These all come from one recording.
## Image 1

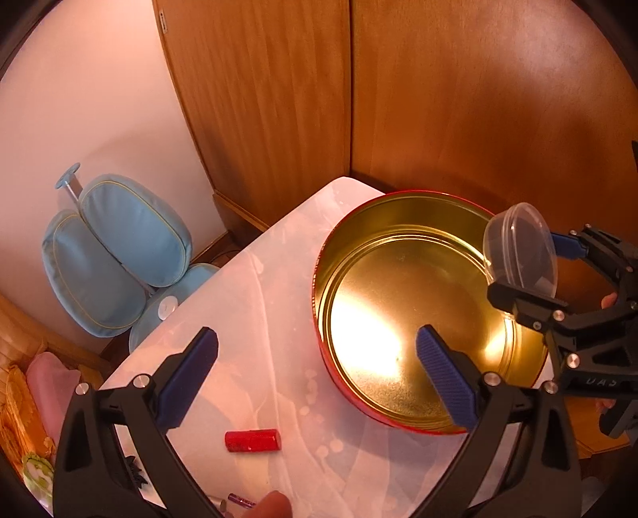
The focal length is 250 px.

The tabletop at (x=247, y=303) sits two hundred ninety-six millimetres from the camera.
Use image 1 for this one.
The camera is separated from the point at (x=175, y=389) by sixty-eight millimetres.
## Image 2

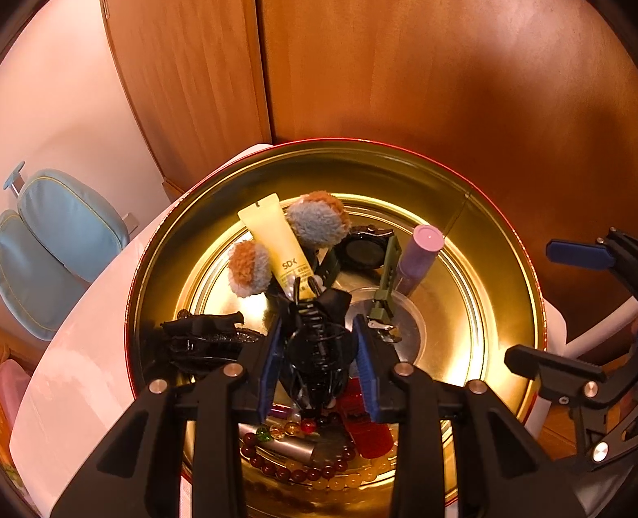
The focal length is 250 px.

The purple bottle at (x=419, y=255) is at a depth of one hundred fifty millimetres.
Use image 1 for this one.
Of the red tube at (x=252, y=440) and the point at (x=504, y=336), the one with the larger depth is the point at (x=504, y=336).
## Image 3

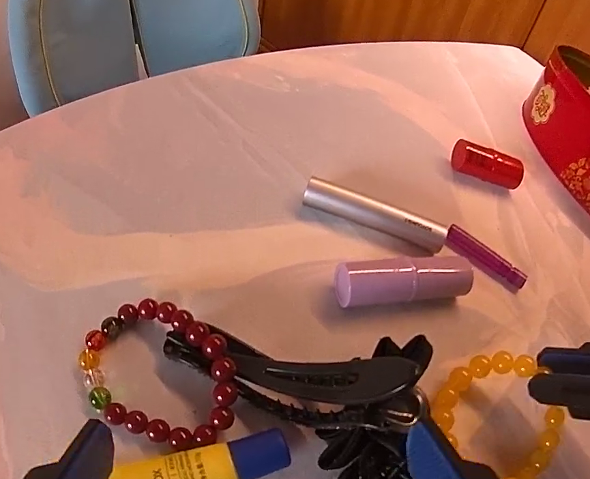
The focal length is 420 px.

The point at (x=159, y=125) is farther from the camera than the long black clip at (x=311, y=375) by one hundred nineteen millimetres.
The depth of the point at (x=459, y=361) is one hundred ninety-nine millimetres.
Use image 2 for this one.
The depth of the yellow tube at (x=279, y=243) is one hundred fifty-two millimetres.
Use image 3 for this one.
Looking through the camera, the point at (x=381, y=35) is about eight hundred five millimetres away.
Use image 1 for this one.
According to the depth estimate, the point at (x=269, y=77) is three hundred seventy-one millimetres from the camera.
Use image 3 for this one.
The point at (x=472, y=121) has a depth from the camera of three hundred fifty-three millimetres.
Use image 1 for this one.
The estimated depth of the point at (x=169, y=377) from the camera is sixty-eight millimetres.
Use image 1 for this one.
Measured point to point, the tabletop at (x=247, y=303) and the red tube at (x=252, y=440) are one hundred sixty-seven millimetres apart.
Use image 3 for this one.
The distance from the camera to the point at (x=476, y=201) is two hundred eighty millimetres.
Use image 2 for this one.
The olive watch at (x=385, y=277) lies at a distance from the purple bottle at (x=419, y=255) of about twenty-seven millimetres.
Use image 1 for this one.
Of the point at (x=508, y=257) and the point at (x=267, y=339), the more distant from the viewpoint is the point at (x=267, y=339).
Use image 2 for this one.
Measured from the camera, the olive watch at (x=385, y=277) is one hundred sixty-three millimetres away.
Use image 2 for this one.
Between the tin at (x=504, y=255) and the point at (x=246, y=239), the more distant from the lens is the point at (x=246, y=239).
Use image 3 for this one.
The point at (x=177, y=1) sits six hundred fourteen millimetres from the camera.
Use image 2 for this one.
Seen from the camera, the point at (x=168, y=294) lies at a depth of one hundred sixty millimetres.
